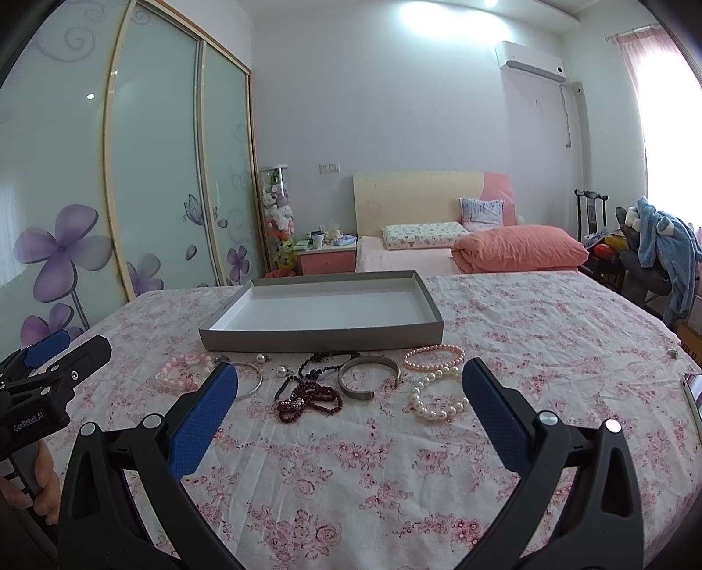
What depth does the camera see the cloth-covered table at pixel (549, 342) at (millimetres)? Its depth is about 284 mm.
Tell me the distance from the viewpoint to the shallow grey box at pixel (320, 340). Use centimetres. It's roughly 32.2 cm from the lens.
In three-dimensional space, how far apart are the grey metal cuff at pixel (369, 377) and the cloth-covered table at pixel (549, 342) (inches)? Somewhere around 9.7 in.
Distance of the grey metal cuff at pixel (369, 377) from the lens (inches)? It's 11.0 in away.
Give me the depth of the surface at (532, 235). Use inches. Approximately 45.4 in.
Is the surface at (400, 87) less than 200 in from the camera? Yes.
